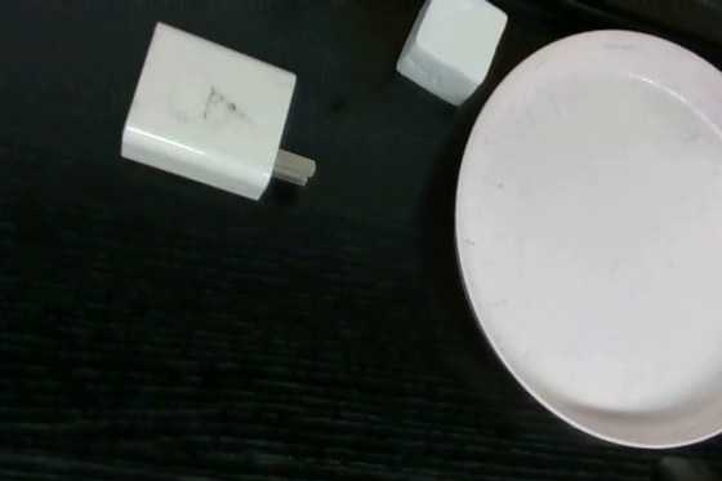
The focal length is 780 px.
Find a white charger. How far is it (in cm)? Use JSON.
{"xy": [210, 106], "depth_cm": 28.7}
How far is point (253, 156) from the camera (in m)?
0.29
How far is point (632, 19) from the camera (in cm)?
39.3
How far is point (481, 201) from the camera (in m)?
0.35
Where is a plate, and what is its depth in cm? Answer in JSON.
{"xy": [632, 232], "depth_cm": 37.8}
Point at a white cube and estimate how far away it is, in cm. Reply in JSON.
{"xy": [454, 39], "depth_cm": 33.6}
